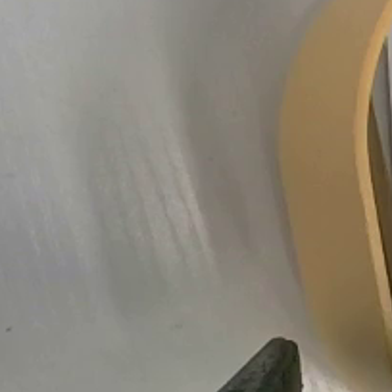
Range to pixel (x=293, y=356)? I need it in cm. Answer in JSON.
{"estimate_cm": 13.0}

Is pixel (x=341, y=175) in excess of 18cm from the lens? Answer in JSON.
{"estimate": false}

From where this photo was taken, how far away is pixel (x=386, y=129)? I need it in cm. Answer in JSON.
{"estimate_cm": 14.6}

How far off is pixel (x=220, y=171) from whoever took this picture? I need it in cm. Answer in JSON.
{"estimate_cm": 16.3}

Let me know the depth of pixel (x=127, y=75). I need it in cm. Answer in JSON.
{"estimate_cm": 15.7}

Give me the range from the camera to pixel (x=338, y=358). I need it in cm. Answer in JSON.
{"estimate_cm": 14.6}

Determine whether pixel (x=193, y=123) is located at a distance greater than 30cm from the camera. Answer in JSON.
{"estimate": false}

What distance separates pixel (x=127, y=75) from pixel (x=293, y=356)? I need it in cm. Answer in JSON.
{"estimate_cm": 6.0}

